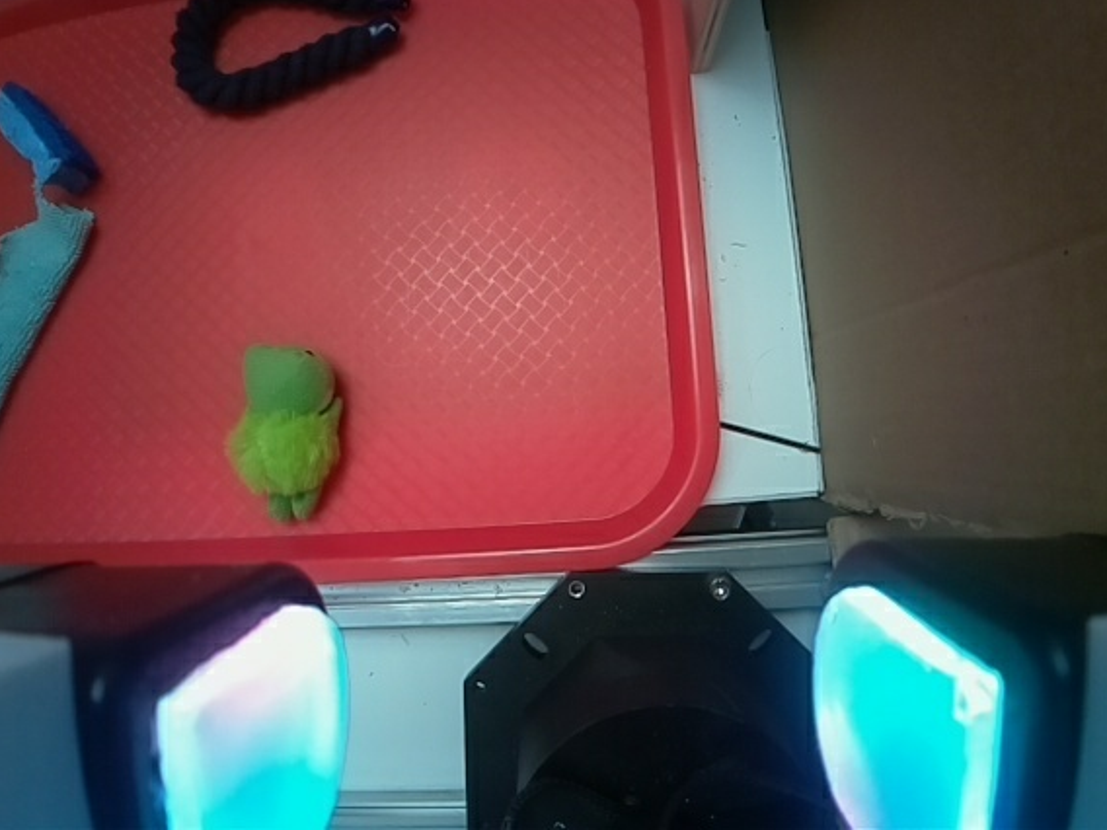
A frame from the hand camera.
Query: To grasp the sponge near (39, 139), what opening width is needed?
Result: 23 millimetres
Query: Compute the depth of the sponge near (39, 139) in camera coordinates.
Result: 274 millimetres
